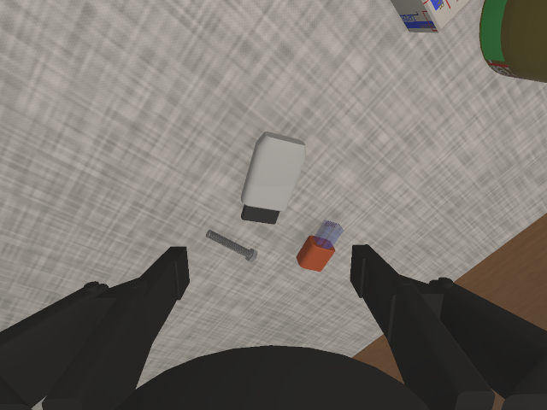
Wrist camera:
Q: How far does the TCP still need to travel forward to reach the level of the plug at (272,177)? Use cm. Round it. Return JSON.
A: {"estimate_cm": 1}
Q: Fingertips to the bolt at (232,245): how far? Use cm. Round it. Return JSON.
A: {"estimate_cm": 3}
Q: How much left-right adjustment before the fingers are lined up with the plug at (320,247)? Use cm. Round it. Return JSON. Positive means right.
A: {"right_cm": 3}
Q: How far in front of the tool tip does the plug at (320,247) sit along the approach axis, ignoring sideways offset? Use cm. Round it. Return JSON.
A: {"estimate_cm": 3}
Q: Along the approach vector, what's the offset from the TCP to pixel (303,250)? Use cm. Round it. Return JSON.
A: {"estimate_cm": 3}
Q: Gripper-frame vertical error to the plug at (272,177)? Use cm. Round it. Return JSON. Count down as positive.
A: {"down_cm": -4}
